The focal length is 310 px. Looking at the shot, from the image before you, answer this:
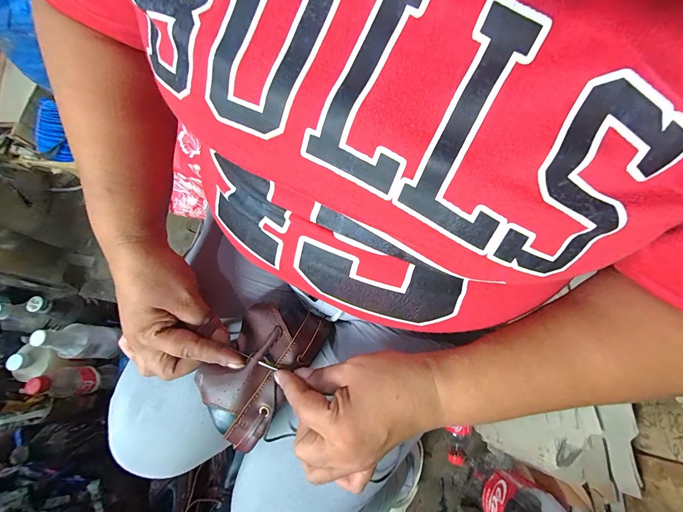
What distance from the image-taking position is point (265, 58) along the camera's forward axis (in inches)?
5.08

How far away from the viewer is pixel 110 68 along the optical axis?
0.227 m

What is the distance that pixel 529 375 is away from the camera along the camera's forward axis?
0.645ft

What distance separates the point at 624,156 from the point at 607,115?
1.5 centimetres

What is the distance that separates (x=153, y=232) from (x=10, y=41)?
0.605 m

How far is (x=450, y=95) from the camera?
11.8cm

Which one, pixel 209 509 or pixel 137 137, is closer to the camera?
pixel 137 137

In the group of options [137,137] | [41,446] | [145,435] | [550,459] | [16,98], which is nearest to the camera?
[137,137]

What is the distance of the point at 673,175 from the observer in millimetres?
109

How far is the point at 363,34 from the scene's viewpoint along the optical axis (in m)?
0.124

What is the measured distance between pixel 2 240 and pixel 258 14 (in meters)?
1.079

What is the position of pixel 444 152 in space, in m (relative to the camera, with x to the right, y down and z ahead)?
(0.041, -0.041, 0.121)

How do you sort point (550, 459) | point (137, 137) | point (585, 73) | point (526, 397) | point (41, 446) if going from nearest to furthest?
point (585, 73) → point (526, 397) → point (137, 137) → point (550, 459) → point (41, 446)

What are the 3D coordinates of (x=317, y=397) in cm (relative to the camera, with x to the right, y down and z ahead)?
(-1.7, 10.1, 22.0)

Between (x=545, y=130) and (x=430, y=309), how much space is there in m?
0.126

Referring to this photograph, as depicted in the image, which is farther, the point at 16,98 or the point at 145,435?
the point at 16,98

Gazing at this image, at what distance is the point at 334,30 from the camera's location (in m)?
0.125

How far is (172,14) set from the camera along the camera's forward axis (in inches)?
5.22

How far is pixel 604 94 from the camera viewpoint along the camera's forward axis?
0.105 meters

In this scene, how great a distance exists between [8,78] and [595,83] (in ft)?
3.667

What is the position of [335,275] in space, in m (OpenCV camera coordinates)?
(-0.004, 0.013, 0.203)

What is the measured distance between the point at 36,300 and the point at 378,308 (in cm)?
69.4

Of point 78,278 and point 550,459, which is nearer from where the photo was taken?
point 550,459
